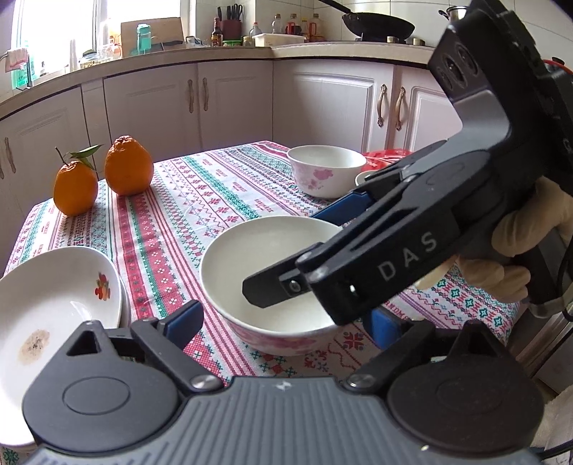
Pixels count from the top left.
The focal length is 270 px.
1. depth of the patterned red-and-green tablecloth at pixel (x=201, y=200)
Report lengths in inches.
13.9 in
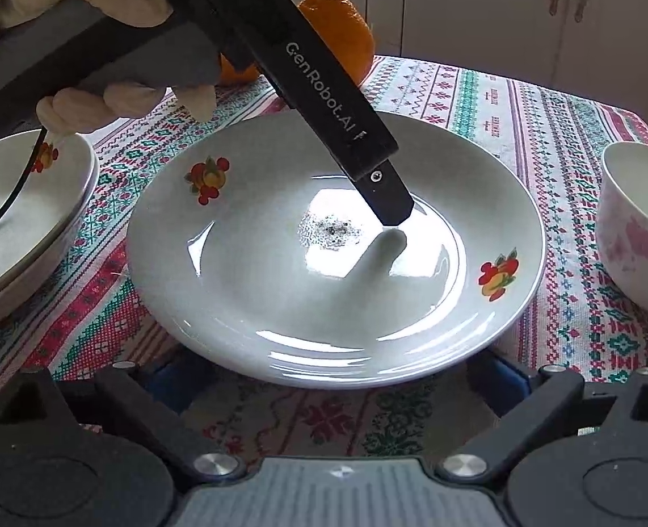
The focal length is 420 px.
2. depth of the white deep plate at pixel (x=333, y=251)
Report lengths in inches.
7.2 in
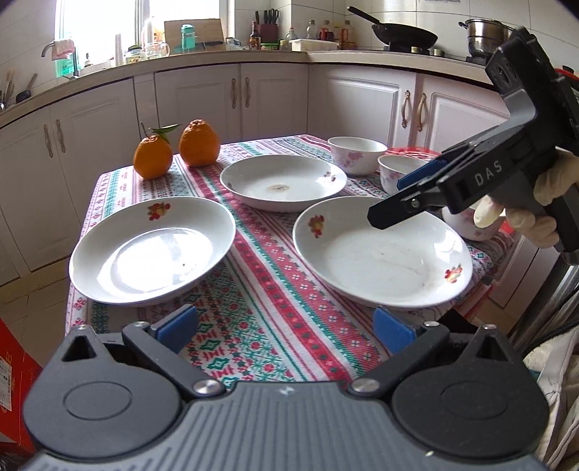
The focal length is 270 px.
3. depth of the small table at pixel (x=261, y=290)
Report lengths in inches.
9.3 in
